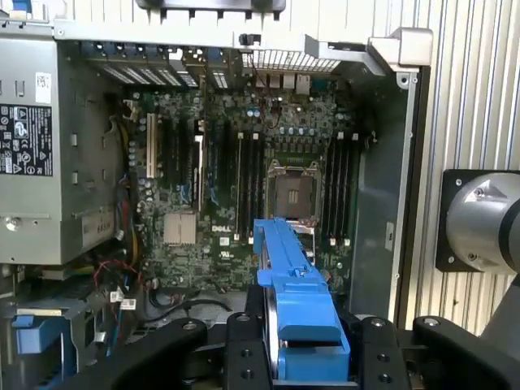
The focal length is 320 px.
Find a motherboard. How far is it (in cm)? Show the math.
Location: (221, 158)
Edges: (136, 185), (356, 187)
Size in pixels = sqrt((356 - 136)^2 + (187 - 185)^2) = 220 px
Physical size ≈ 31.1 cm
Distance = focal length * physical size / size in pixels = 320 * 31.1 / 220 = 45.2 cm
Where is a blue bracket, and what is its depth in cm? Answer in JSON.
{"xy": [317, 353], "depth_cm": 10.3}
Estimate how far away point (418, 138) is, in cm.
34.4
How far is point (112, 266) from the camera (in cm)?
40.8
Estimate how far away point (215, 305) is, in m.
0.490
